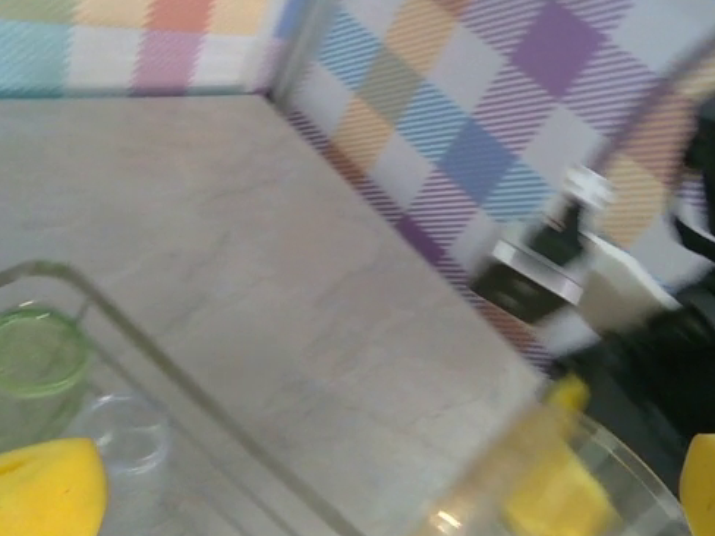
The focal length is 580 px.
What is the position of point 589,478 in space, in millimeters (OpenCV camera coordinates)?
(68, 62, 166)

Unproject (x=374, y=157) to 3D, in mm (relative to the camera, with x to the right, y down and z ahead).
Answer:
(27, -170, 878)

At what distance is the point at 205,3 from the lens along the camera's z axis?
0.73 meters

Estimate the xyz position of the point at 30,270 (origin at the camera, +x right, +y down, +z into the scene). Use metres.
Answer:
(-0.268, 0.002, 0.483)

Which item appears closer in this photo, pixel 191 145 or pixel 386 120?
pixel 191 145

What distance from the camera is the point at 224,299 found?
0.56 m

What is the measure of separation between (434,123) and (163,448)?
1.989 feet

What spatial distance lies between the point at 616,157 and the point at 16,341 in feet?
2.05

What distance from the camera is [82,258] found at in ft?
1.70

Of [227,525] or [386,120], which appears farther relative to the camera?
[386,120]

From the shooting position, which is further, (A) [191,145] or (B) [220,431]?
(A) [191,145]

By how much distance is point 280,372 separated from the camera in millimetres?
529

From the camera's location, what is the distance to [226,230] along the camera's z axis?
63.1 centimetres

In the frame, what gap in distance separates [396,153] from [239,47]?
0.891 ft

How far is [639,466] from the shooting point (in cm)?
16.5

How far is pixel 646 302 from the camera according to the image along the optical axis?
231 millimetres

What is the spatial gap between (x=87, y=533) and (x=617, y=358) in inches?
7.62

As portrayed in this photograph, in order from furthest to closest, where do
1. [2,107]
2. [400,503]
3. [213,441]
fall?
[2,107]
[400,503]
[213,441]

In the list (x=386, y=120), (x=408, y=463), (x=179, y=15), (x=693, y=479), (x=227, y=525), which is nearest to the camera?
(x=693, y=479)

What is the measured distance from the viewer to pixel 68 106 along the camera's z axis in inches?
25.90

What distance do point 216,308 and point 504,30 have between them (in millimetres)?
492

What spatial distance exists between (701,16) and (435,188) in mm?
382

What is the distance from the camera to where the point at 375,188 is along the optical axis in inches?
35.03
